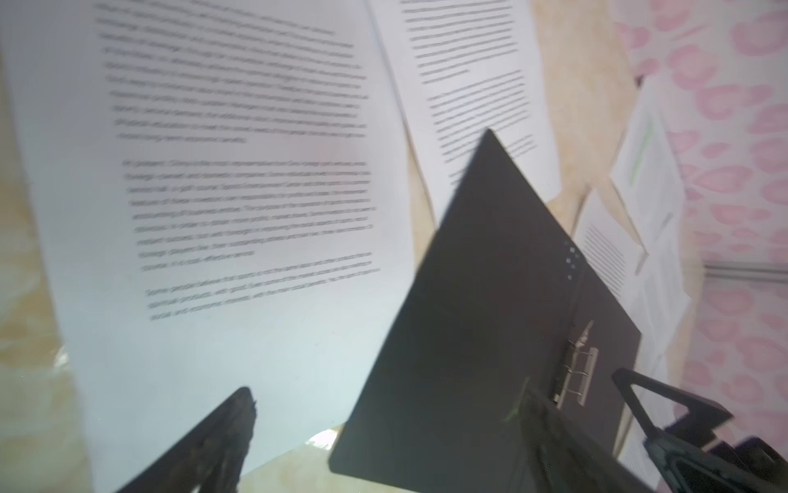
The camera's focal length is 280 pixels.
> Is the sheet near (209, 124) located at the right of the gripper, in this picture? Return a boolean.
false
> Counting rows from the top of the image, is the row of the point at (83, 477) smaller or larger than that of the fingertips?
larger
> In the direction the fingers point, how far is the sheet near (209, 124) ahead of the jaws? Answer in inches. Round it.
4 in
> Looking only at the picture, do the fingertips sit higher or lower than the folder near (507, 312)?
lower
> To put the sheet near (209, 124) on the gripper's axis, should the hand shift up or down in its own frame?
up
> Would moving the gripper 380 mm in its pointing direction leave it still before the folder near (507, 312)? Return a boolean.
false
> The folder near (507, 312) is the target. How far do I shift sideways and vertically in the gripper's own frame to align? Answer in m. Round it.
right 0.14 m; down 0.10 m
